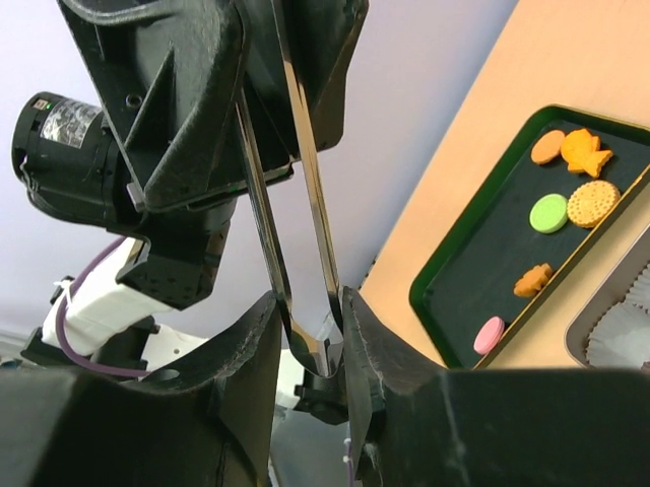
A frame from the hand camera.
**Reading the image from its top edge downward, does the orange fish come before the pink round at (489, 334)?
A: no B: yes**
B: yes

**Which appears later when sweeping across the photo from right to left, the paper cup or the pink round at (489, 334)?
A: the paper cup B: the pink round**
B: the pink round

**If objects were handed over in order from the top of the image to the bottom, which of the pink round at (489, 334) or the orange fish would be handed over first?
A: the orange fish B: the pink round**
A: the orange fish

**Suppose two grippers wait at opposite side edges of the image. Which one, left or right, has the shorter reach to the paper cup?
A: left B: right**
B: right

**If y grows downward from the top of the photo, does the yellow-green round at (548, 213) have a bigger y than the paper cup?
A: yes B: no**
B: no

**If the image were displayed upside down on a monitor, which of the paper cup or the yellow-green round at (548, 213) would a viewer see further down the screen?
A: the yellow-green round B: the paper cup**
A: the yellow-green round

